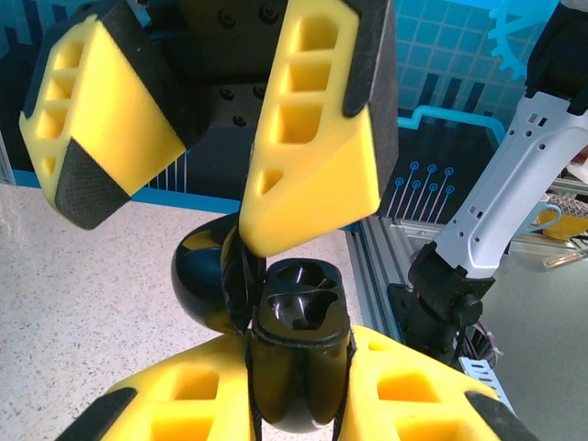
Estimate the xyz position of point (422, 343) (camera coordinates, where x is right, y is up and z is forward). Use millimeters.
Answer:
(171, -164, 475)

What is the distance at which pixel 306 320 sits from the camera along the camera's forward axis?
79 mm

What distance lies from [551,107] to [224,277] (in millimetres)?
374

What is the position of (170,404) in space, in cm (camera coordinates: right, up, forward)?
(-2.0, -3.0, 5.9)

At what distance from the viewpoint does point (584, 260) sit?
2.514ft

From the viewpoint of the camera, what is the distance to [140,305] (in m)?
0.474

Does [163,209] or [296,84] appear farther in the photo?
[163,209]

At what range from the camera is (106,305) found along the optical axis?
1.524ft

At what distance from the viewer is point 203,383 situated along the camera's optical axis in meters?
0.069

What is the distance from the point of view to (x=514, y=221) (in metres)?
0.378

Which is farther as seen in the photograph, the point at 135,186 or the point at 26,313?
the point at 26,313

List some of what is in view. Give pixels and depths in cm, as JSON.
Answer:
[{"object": "black charging case", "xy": [299, 308], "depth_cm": 7.9}]

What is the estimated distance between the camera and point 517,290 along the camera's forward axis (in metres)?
0.641

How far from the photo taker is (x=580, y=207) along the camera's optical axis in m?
0.776

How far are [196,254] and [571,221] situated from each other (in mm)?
946

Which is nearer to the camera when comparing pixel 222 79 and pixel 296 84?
pixel 296 84

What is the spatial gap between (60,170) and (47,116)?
0.075 feet
